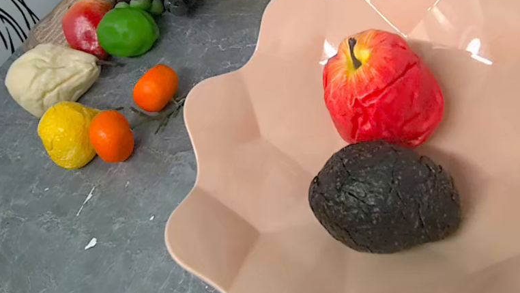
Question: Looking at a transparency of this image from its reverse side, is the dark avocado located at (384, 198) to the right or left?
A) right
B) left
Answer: B) left

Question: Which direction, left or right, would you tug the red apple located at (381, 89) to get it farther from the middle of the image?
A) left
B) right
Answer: B) right

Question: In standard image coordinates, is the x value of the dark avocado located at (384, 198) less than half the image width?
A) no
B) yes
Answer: A) no

